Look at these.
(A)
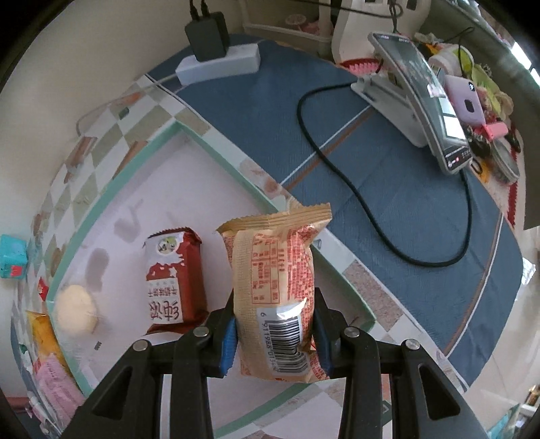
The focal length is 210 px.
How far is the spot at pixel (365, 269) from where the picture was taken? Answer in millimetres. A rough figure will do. 142 millimeters.
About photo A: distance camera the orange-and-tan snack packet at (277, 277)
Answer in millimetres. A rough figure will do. 86 millimeters.
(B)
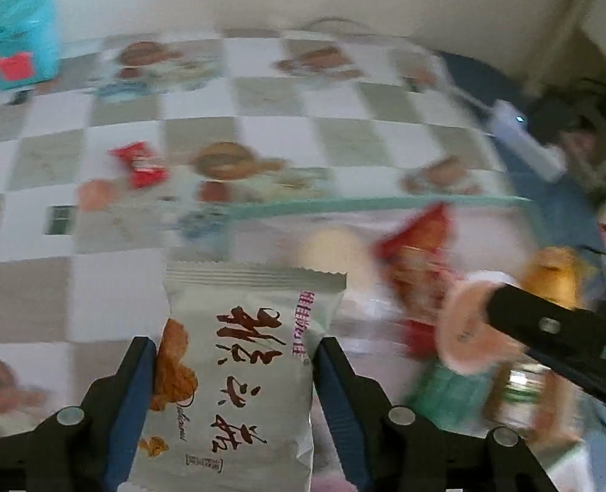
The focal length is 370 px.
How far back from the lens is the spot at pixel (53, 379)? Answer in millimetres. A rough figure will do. 175 millimeters.
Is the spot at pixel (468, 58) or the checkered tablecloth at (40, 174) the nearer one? The checkered tablecloth at (40, 174).
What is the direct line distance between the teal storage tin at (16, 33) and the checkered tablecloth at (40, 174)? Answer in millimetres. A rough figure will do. 142 millimeters.
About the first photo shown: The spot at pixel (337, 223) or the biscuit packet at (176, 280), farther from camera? The spot at pixel (337, 223).
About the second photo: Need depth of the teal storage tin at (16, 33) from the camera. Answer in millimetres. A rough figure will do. 212 millimeters.
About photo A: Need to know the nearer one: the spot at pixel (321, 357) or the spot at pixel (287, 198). The spot at pixel (321, 357).
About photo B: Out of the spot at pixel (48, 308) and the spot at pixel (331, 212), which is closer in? The spot at pixel (48, 308).
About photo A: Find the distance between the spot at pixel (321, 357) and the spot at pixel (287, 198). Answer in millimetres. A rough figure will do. 117 millimeters.
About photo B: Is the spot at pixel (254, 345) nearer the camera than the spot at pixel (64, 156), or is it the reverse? The spot at pixel (254, 345).
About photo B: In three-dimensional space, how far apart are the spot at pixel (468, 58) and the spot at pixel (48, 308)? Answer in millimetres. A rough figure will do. 635 millimeters.
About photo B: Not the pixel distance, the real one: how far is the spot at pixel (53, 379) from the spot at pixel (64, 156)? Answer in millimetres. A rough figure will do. 178 millimeters.
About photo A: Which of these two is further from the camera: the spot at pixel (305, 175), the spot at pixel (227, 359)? The spot at pixel (305, 175).
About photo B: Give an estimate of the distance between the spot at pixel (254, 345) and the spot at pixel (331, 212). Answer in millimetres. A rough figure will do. 163 millimeters.
